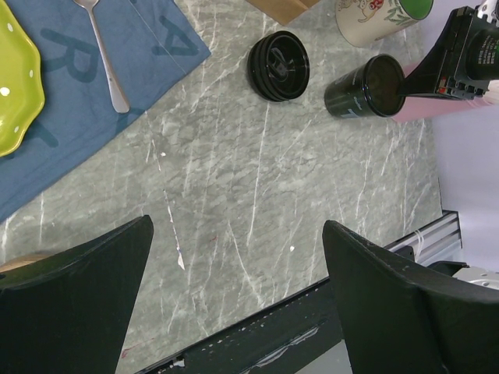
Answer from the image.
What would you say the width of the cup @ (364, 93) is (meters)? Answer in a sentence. I'd estimate 0.070 meters.
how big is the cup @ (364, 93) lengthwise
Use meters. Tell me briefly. close to 0.108 meters
